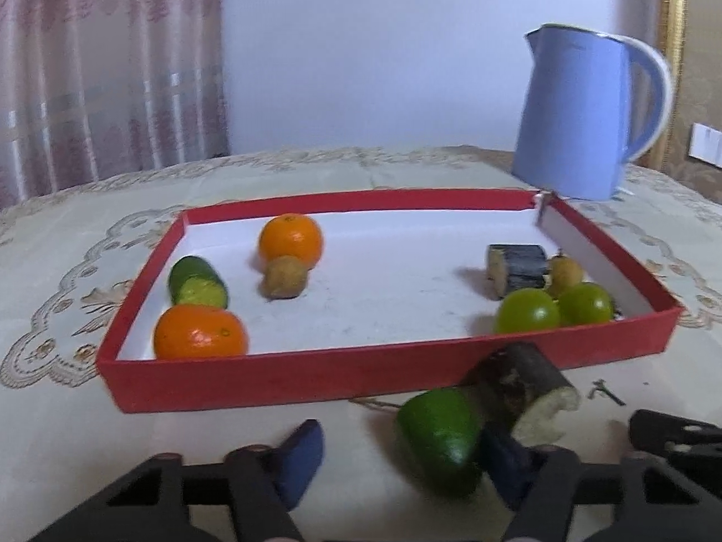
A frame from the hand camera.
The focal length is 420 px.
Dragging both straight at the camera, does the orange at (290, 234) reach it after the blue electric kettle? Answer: no
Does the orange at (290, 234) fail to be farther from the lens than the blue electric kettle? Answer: yes
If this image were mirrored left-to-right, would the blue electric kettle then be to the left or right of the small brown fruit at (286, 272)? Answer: left
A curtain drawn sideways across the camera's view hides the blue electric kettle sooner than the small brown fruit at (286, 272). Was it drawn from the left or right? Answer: right
